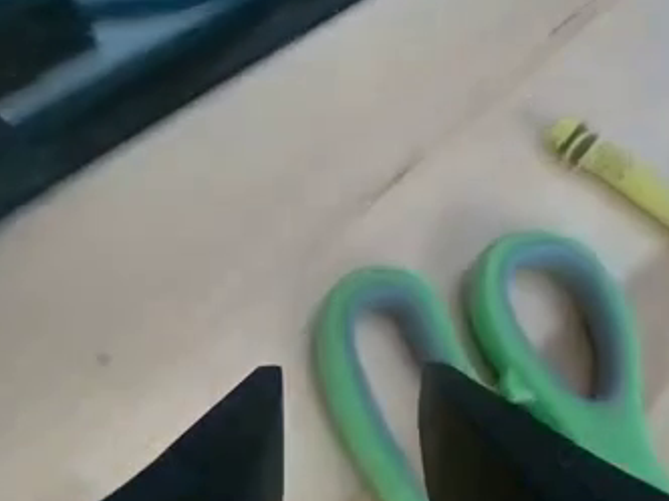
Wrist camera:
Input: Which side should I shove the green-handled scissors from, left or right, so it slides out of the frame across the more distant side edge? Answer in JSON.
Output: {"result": "right"}
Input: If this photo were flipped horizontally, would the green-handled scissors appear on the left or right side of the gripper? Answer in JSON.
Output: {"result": "left"}
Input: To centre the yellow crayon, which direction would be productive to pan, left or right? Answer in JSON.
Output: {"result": "right"}
